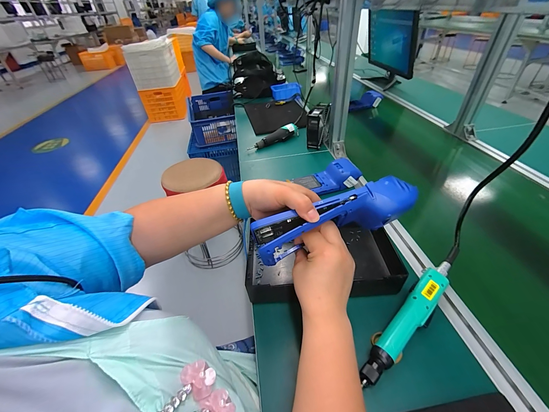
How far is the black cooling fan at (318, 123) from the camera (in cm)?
82.1
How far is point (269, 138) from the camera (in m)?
0.853
